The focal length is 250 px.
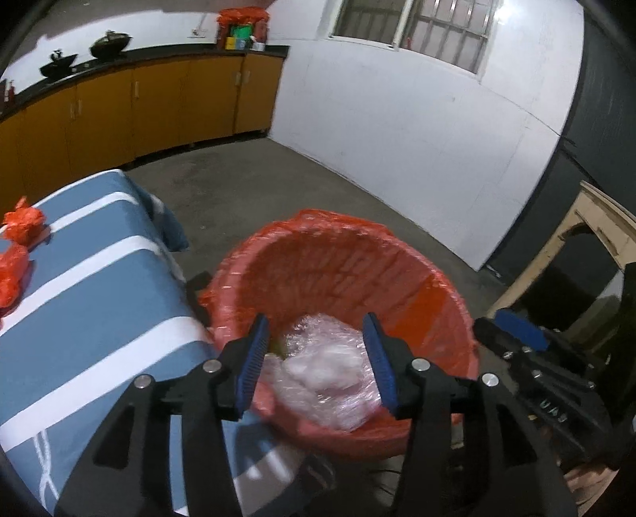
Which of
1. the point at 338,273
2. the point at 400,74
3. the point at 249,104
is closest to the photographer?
the point at 338,273

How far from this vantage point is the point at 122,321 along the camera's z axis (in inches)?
6.10

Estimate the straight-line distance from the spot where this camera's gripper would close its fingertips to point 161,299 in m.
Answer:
0.148

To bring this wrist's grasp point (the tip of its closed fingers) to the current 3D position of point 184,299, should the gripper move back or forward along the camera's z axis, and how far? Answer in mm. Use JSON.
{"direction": "forward", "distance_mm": 76}

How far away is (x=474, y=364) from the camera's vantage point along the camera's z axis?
0.201 metres

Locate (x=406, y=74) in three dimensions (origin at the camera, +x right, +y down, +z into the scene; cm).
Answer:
(50.1, -104.4, 101.1)

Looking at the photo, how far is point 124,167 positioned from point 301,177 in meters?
1.240

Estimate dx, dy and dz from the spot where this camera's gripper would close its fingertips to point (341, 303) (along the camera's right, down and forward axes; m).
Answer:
(0.040, 0.037, 0.268)

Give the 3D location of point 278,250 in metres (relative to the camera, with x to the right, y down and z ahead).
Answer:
(-0.044, -0.011, 0.278)

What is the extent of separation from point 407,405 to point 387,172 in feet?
4.950

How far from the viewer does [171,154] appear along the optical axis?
143.6cm

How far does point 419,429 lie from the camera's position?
4.7 cm

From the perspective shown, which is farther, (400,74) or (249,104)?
(249,104)

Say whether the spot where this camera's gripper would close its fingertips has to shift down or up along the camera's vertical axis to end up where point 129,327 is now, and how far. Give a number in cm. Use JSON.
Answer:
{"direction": "down", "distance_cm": 2.2}

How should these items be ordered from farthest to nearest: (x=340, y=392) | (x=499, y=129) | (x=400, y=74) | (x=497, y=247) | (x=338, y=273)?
(x=497, y=247) → (x=400, y=74) → (x=499, y=129) → (x=338, y=273) → (x=340, y=392)

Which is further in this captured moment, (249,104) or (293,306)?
(249,104)

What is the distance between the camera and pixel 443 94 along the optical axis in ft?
3.078

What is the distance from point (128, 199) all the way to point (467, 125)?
1378mm

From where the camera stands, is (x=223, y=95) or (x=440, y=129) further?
(x=223, y=95)

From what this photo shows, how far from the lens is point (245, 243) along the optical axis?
10.38 inches

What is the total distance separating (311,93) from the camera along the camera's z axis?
1472 mm

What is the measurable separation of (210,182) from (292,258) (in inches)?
46.73

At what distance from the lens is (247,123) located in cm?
168.4

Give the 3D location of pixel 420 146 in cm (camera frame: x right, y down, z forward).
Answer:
(57.9, -63.0, 117.1)

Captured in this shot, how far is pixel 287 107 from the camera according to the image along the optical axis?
5.471 feet

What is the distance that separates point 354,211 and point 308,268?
3.500ft

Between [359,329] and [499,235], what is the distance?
1148mm
